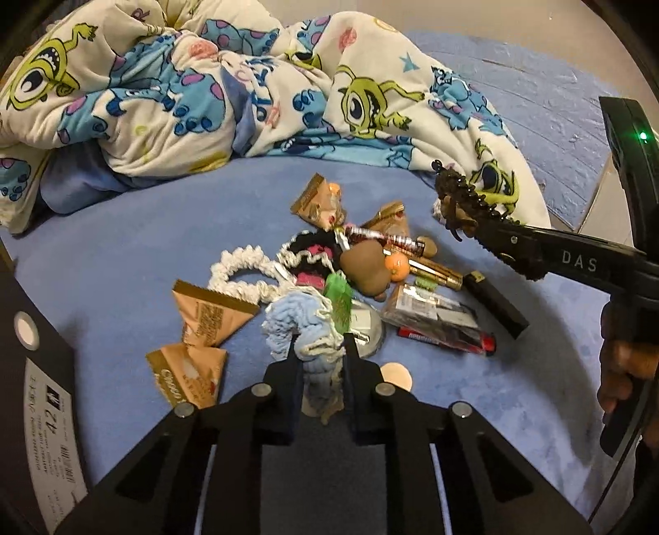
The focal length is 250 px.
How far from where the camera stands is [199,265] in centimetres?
21.3

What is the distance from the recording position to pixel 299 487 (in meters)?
0.10

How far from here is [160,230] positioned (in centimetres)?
25.2

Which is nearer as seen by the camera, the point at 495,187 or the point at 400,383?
the point at 400,383

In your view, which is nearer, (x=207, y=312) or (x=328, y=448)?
(x=328, y=448)

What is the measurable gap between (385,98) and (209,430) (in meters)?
0.56

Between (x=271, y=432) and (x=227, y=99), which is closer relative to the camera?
(x=271, y=432)

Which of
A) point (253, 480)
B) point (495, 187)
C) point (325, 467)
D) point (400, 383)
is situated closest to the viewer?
point (253, 480)

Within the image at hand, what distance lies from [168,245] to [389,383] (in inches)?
9.84

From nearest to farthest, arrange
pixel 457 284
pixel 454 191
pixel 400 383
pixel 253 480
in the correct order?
pixel 253 480 → pixel 400 383 → pixel 454 191 → pixel 457 284

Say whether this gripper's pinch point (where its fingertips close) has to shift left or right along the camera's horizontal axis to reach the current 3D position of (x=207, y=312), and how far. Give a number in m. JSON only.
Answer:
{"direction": "left", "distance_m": 0.071}

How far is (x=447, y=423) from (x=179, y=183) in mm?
441

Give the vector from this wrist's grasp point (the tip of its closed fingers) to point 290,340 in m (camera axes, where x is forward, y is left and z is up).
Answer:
(-0.010, 0.016, 0.003)

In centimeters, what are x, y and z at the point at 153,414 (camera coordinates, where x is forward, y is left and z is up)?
(11.5, 10.6, -8.7)

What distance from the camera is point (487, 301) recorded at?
7.21 inches

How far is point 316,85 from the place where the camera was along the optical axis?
16.44 inches

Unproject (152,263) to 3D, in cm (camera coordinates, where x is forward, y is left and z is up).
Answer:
(21.2, 17.0, 1.2)

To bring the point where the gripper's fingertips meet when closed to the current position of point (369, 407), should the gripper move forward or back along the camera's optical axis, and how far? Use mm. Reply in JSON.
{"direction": "back", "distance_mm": 56}

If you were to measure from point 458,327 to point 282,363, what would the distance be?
0.397ft

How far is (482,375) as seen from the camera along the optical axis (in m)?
0.14

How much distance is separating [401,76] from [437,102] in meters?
0.10

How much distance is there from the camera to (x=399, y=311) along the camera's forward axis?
0.15 meters

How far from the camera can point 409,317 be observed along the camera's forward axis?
0.15m

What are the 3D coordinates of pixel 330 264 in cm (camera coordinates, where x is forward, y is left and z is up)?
(18.7, -0.6, 0.9)

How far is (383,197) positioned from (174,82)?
416 mm

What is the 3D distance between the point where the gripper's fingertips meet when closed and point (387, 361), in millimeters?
54

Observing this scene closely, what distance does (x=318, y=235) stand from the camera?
0.744ft
